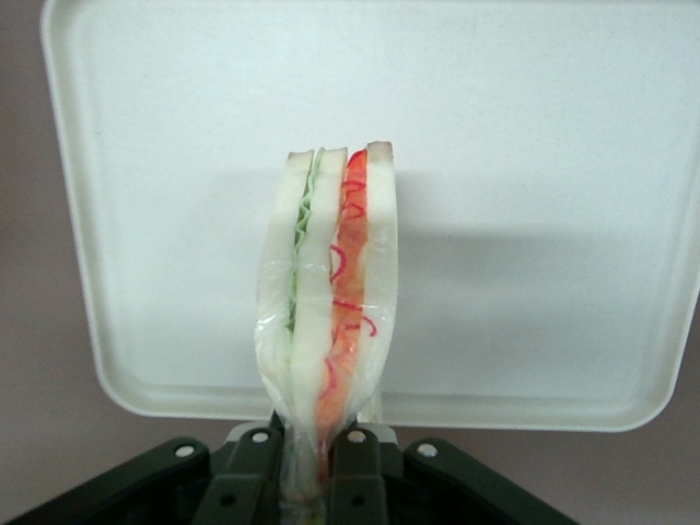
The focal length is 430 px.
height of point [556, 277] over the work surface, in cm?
It's 0.0 centimetres up.

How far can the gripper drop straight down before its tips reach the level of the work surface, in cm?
I'd estimate 11.8 centimetres.

